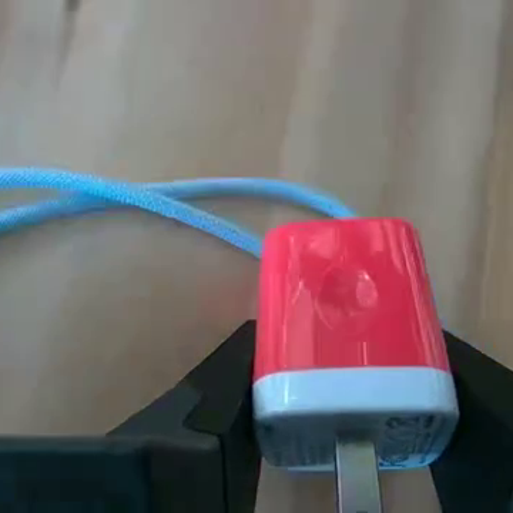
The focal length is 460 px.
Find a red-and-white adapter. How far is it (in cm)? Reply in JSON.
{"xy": [352, 378], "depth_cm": 7.0}
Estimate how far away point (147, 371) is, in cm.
9.1
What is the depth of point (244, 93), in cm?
10.7
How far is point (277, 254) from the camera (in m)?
0.085
